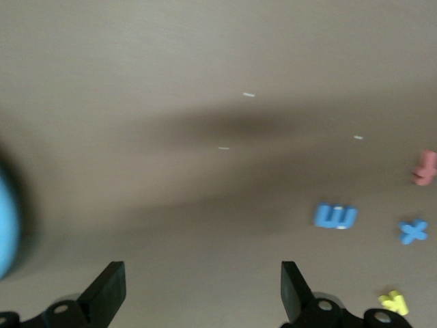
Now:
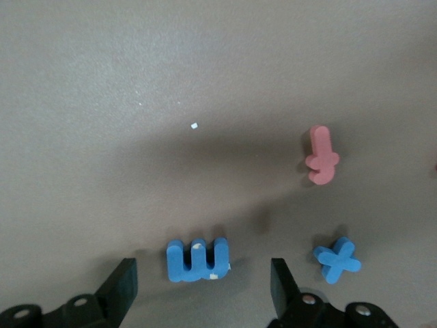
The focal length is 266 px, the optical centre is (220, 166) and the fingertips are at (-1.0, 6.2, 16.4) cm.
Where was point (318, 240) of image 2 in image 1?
[403, 217]
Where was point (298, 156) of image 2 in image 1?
[409, 164]
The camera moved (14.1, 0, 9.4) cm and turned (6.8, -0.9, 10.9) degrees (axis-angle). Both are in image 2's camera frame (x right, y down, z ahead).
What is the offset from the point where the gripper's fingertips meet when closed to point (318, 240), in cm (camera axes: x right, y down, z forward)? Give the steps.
Same point in image 1: (403, 217)
Lens distortion: small
With the camera's turn undone = (403, 217) rotated by (-6.8, 0.9, -10.9) degrees = (423, 214)
Shift in x = 423 − 318 = 105 px
Pixels from centre = 423 − 220 = 203 px
Depth = (focal length × move right − pixels from centre × move ahead) ÷ shift = (266 × 14.1 − 203 × 9.4) ÷ 105 = (3750.6 − 1908.2) ÷ 105 = 1842.4 ÷ 105 = 17.5 cm
Right of the camera = (x − centre x) × depth ÷ focal length = (318 − 220) × 17.5 ÷ 266 = 6.4 cm
Down from the camera = (y − centre y) × depth ÷ focal length = (240 − 166) × 17.5 ÷ 266 = 4.9 cm
Offset = (right, down, depth) − fingertips = (6.4, 4.9, 17.5) − (-1.0, 6.2, 16.4) = (7.4, -1.3, 1.1) cm
Would closing now pinch that exact spot? no
